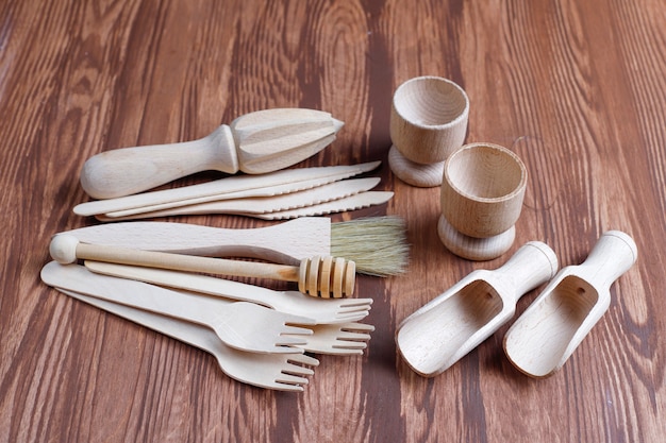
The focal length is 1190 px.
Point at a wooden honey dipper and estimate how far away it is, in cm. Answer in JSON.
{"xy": [304, 274], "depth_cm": 66.4}
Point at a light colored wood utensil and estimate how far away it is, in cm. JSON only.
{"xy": [270, 241], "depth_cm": 69.4}
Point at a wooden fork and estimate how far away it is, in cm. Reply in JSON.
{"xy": [190, 308], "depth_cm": 66.7}
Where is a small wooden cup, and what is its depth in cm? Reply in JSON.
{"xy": [481, 201], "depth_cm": 65.4}
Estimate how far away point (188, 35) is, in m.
0.837
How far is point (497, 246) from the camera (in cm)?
69.6
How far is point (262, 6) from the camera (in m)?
0.858
